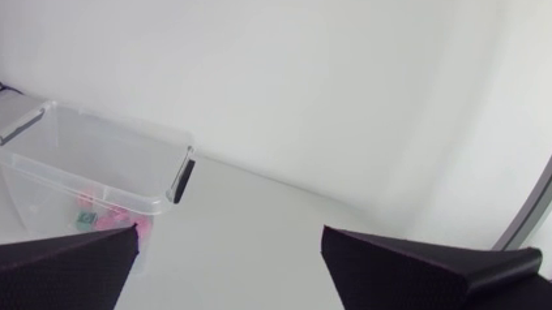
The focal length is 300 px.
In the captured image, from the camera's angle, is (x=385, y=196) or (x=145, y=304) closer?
(x=145, y=304)

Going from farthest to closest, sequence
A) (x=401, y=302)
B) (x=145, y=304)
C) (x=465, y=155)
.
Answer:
(x=465, y=155) > (x=145, y=304) > (x=401, y=302)

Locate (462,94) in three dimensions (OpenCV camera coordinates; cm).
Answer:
(46.4, -14.6, 61.6)

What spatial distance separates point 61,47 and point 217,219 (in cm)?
66.4

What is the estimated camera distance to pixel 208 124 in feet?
2.352

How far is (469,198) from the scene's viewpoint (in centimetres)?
73.5

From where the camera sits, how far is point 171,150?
1.507 feet

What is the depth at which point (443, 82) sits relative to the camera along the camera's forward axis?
0.611 metres

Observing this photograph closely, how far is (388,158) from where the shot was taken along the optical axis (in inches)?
27.94

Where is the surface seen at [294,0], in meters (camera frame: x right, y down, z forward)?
(0.048, -0.327, 0.571)

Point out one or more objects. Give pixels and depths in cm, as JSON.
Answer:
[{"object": "container", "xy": [76, 162], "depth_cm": 45.2}]

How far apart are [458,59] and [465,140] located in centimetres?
21.0

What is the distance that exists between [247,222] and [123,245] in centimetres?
50.3

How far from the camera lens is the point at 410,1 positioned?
0.542 m

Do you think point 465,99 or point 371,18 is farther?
point 465,99

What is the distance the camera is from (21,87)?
71.2 cm

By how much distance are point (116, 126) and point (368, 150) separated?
559mm

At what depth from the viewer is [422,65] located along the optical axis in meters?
0.602
